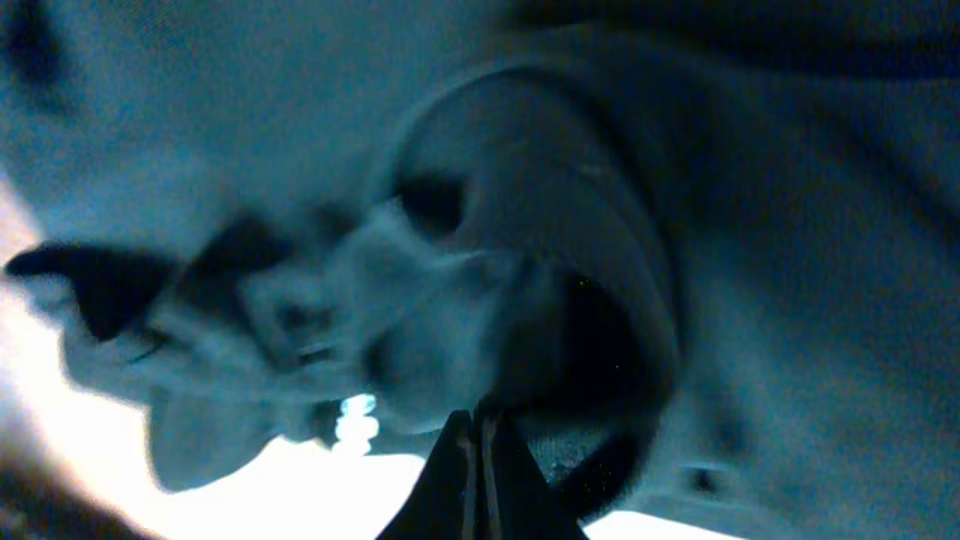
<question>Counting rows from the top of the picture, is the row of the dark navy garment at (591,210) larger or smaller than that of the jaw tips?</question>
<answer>smaller</answer>
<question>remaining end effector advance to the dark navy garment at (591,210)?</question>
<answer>0.025 metres</answer>
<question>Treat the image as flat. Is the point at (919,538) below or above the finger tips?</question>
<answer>below</answer>
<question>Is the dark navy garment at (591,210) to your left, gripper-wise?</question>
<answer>no</answer>
